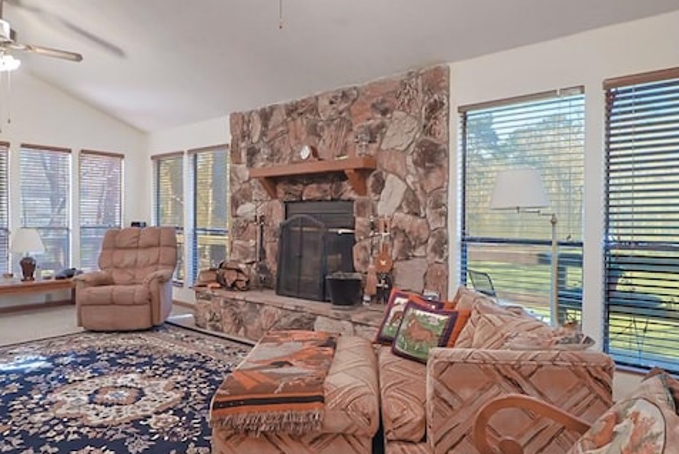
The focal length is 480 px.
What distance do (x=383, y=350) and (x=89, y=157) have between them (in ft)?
18.6

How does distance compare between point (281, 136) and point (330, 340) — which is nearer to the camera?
point (330, 340)

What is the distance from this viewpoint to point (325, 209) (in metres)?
4.93

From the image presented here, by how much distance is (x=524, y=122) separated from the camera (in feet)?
12.1

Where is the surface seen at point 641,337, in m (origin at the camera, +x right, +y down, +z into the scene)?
(1.97, 0.72, 3.13)

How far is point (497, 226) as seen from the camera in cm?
382

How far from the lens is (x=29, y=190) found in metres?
6.24

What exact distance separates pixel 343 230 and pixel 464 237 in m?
1.24

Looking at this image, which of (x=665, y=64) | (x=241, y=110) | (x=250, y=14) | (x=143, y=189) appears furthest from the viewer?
(x=143, y=189)

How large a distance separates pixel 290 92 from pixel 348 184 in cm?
122

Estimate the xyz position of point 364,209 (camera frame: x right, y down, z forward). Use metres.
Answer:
(0.23, -0.16, 4.57)

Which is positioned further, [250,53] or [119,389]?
[250,53]

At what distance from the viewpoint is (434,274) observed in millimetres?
4054

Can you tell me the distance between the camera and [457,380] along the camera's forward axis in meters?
2.00

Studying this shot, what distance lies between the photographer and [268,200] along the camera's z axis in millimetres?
5432

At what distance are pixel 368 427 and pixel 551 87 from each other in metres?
2.72

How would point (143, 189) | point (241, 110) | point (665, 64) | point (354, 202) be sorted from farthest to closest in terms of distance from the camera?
1. point (143, 189)
2. point (241, 110)
3. point (354, 202)
4. point (665, 64)

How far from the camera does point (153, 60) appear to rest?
5.04 metres

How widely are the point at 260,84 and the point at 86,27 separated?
68.4 inches

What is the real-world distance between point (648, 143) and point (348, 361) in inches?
92.7

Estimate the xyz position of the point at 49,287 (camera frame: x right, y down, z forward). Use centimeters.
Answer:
(-358, 75, 587)

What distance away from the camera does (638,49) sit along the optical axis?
3128 mm

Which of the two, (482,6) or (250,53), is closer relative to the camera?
(482,6)
